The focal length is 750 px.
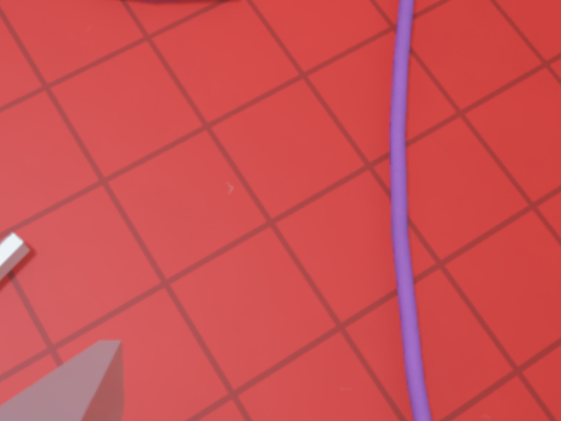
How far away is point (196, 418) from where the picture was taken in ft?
0.83

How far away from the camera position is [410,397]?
264 millimetres

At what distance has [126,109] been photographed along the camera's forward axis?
0.29 m

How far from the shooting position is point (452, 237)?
0.953 ft

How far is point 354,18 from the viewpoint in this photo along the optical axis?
318 mm

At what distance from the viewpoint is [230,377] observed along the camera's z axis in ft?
0.85

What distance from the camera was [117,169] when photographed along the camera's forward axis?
0.28 m

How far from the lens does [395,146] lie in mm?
294

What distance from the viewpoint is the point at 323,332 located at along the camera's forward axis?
0.27m

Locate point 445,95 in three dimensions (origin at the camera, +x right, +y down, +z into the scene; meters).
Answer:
(0.066, -0.046, 0.312)

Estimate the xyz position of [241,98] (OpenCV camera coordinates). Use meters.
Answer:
(-0.016, -0.044, 0.297)
